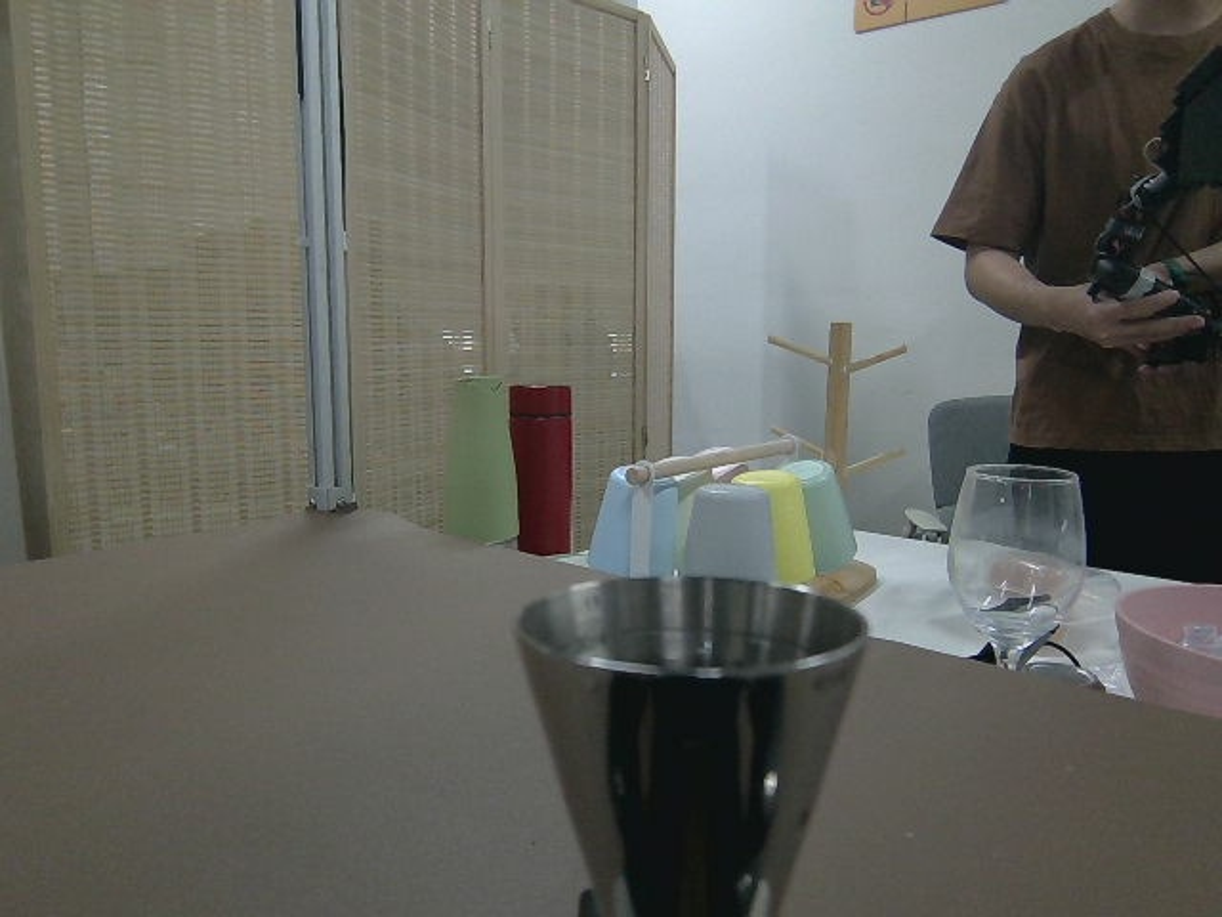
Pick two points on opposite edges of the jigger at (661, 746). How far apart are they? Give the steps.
True size ≈ 5.1 cm
Edge pixels: (550, 746), (831, 746)
Size in pixels = 831 - 550 = 281 px
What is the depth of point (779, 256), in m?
2.687
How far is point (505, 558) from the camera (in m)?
0.683
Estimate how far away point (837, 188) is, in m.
2.557
